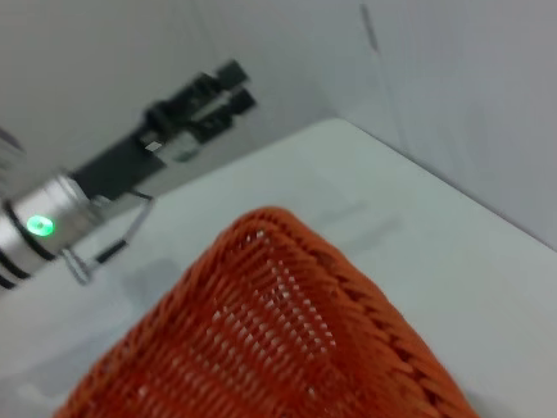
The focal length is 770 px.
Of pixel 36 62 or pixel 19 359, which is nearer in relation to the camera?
pixel 19 359

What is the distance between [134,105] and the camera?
1.21m

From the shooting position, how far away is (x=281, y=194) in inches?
32.55

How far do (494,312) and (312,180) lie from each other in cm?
32.2

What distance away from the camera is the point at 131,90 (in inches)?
47.31

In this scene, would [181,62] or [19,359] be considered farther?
[181,62]

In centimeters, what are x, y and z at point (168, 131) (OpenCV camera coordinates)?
(-8.5, -6.0, 60.7)

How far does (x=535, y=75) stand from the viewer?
0.47 metres

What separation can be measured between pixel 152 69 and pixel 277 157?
38.3 centimetres

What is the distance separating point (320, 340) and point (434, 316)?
120 mm

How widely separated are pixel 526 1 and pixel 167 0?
2.680 ft

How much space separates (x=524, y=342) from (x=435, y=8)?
243mm

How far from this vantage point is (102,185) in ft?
2.01

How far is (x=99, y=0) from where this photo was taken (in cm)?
112.7

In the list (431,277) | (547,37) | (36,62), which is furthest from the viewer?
(36,62)

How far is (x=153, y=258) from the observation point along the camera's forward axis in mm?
811

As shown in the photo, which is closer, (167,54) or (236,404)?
(236,404)

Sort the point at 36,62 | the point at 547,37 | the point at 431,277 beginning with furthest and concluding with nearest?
1. the point at 36,62
2. the point at 431,277
3. the point at 547,37

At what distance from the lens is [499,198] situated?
2.014 feet

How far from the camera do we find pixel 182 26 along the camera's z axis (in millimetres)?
1199

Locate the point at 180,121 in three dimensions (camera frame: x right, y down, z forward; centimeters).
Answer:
(-7.6, -6.9, 61.0)

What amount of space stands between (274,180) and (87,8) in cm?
45.3

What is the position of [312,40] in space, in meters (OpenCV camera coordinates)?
(0.038, -0.190, 0.867)
